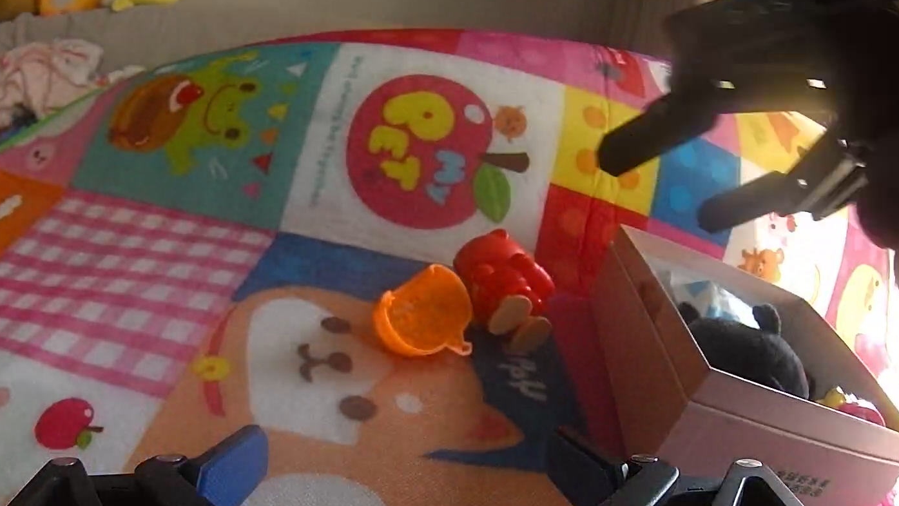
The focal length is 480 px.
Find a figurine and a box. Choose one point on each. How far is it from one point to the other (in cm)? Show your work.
Figurine: at (508, 288), depth ≈ 25.6 cm
Box: at (698, 416), depth ≈ 16.8 cm
Gap in the image plane ≈ 8.5 cm
Depth gap = 25.6 − 16.8 = 8.8 cm
Straight-line distance = √(gap in the image plane² + depth gap²) = √(8.5² + 8.8²) = 12.2 cm
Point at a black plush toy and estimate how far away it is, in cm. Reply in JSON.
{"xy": [755, 355], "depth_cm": 18.2}
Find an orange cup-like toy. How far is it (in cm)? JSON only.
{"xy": [422, 317], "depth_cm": 24.7}
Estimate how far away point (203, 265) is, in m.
0.286
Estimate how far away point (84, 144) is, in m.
0.333
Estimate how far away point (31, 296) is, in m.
0.222
